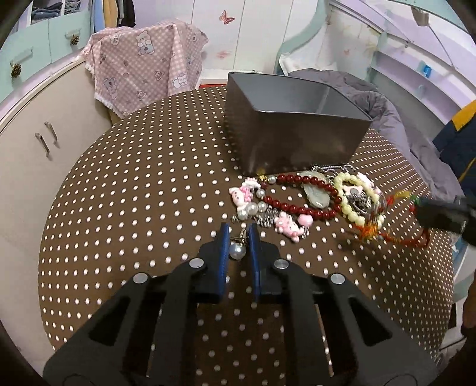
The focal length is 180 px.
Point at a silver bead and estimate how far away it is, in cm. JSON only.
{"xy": [237, 249], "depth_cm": 11.9}
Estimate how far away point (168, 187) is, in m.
0.150
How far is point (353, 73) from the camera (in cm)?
144.1
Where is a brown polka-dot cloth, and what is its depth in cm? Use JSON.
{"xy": [139, 202], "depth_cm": 13.6}
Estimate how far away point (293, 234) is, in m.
0.131
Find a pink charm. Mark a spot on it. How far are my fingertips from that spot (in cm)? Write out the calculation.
Where the fingertips would meet: pixel (238, 232), depth ≈ 13.1 cm
Pink charm: pixel (285, 224), depth ≈ 13.7 cm
Ahead = object depth − fingertip depth = 13.7 − 13.1 = 0.6 cm
Right of the fingertips ≈ 3.6 cm
Down from the fingertips ≈ -0.3 cm
Straight-line distance = √(ahead² + right² + down²) = √(0.6² + 3.6² + (-0.3)²) = 3.7 cm
